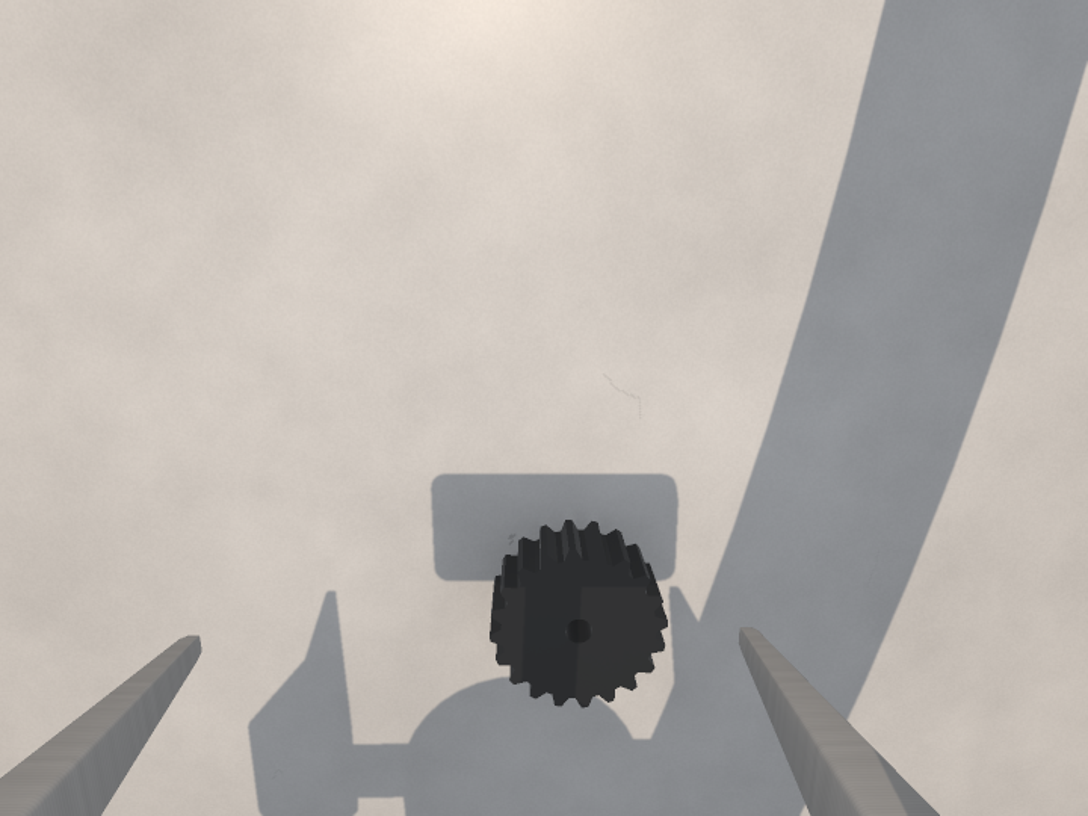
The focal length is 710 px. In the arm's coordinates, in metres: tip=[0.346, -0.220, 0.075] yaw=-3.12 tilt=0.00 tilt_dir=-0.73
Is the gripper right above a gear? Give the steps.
Gear: at (567, 596)
Spot straight below the gripper: (493, 481)
Offset right in the image ≈ 0.020 m
Offset up in the image ≈ -0.025 m
Image right, in the arm's axes = (cos(yaw), sin(yaw)) = (cos(-3.12), sin(-3.12)) = (-1.000, -0.022)
Image up, in the arm's axes = (-sin(yaw), cos(yaw)) = (0.022, -1.000)
Move = offset right × image right + offset up × image up = 0.020 × (-1.000, -0.022) + (-0.025) × (0.022, -1.000) = (-0.021, 0.025) m
Goal = tip + move = (0.346, -0.220) + (-0.021, 0.025) = (0.325, -0.195) m
Distance to move = √((-0.021)² + 0.025²) = 0.033 m
Lined up (within 0.02 m)? 0.033 ≥ 0.02, so no
